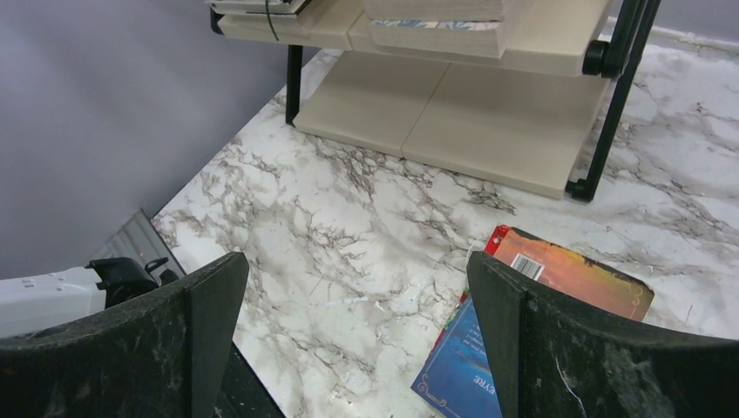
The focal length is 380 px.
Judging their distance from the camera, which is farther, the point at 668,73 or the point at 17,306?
the point at 668,73

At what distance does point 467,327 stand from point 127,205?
68.8 centimetres

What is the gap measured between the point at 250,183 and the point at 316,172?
0.136 m

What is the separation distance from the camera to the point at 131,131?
2.216 ft

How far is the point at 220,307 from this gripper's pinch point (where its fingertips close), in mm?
52

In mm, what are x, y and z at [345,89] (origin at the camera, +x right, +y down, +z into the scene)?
(-48, -219, 675)

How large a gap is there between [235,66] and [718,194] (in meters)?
0.782

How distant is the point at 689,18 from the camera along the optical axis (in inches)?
19.98

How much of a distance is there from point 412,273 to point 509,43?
292 mm

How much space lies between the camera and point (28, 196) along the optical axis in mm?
620

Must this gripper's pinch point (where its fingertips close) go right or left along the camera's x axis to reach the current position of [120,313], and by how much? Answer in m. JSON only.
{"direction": "left", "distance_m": 0.051}

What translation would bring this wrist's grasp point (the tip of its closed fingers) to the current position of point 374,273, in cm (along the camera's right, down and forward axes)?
(1.0, 6.6, 36.2)

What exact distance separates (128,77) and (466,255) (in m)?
0.622

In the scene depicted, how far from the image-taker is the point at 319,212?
23.44 inches

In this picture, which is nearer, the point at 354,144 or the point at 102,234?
the point at 354,144

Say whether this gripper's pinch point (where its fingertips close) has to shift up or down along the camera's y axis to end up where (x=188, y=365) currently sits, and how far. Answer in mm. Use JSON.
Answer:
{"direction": "down", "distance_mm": 22}

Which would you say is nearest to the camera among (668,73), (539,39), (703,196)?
(539,39)

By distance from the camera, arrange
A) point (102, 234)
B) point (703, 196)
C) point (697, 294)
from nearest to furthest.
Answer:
point (697, 294)
point (703, 196)
point (102, 234)

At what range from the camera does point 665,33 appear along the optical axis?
530mm

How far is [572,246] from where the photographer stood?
438 millimetres

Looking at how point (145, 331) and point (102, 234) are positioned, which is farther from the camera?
point (102, 234)

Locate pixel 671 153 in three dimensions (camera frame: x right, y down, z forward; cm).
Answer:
(36.0, -7.0, 44.9)

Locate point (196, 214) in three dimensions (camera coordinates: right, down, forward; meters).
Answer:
(-0.324, 0.006, 0.695)

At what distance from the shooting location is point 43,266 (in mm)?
686

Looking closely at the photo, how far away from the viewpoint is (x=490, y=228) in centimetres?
48.4

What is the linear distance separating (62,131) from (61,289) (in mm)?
325

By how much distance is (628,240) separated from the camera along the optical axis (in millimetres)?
420
